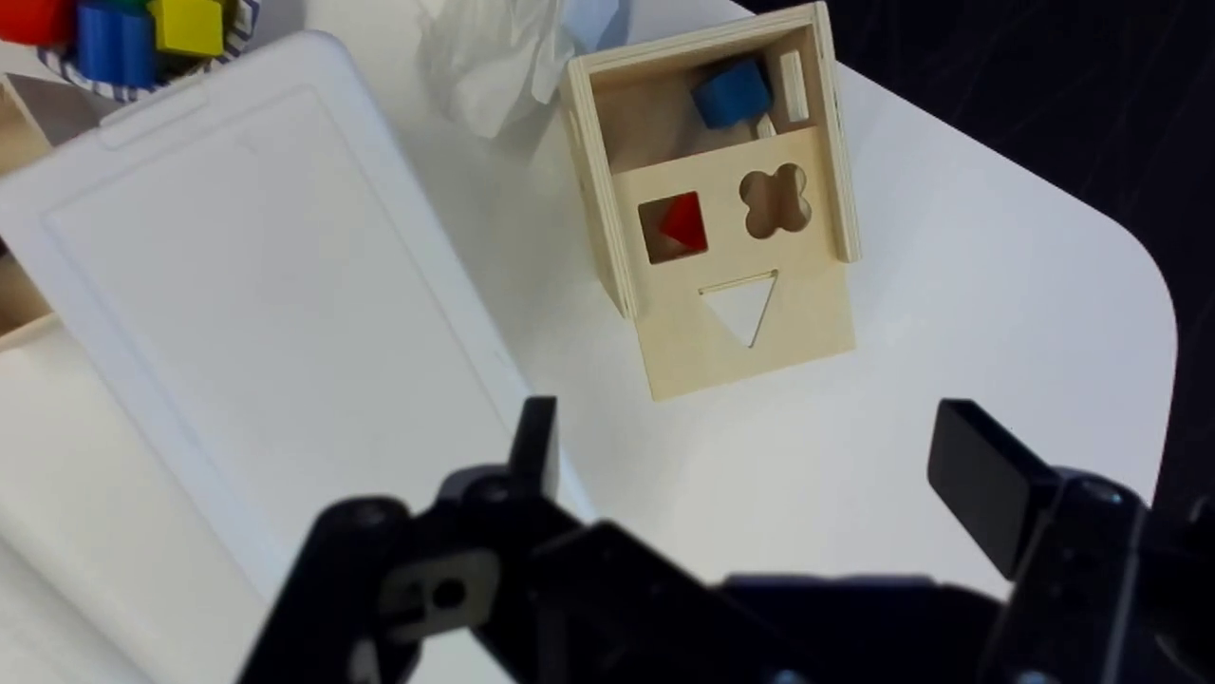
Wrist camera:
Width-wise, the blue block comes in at 34 mm.
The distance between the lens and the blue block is 437 mm.
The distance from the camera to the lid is 395 mm.
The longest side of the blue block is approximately 48 mm.
